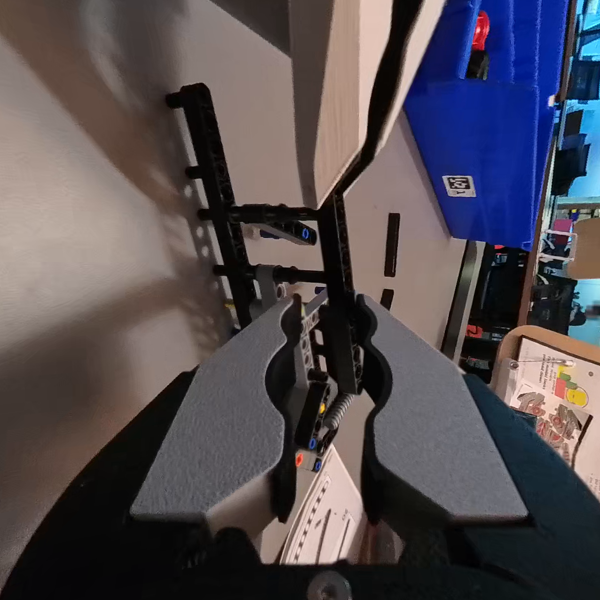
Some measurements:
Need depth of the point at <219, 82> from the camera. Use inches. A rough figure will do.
7 inches

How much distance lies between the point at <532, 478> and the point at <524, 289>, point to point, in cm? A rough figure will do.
197 centimeters

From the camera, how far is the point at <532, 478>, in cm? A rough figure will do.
6 centimeters

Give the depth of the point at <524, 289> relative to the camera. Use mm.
1732 millimeters

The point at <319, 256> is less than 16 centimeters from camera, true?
no

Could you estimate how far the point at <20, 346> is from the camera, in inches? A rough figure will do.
4 inches

